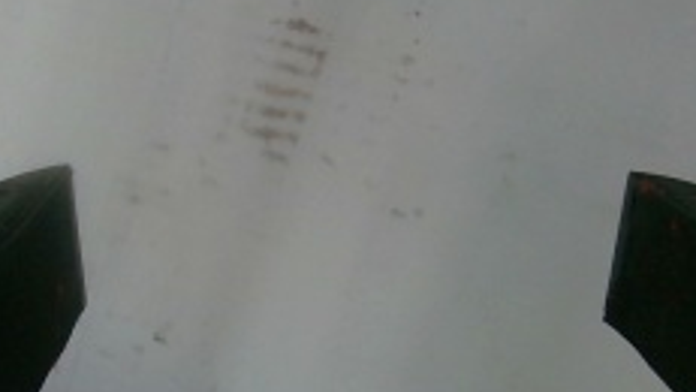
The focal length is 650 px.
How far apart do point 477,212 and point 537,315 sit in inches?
2.42

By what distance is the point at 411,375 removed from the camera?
13.89 inches

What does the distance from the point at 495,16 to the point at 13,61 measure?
24.6 centimetres

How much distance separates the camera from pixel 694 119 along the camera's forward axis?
0.336 m

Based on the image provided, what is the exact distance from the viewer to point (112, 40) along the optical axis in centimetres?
31.9

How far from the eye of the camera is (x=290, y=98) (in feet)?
1.074

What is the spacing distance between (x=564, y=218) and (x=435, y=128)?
0.260 feet

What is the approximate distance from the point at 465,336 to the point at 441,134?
0.105 metres

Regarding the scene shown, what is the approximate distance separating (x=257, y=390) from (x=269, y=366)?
0.59 inches

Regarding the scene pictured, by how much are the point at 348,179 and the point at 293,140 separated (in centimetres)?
3.4

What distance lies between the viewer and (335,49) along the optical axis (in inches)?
12.76

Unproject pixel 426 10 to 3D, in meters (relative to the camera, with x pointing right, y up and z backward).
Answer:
(0.038, 0.092, -0.323)

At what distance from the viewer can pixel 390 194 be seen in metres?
0.337

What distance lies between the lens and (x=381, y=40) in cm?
32.4

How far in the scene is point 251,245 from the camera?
1.112ft

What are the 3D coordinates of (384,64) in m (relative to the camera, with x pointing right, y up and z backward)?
(0.017, 0.066, -0.326)

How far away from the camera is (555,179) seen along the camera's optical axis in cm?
33.8

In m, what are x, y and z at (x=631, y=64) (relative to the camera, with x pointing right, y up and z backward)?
(0.137, 0.064, -0.331)
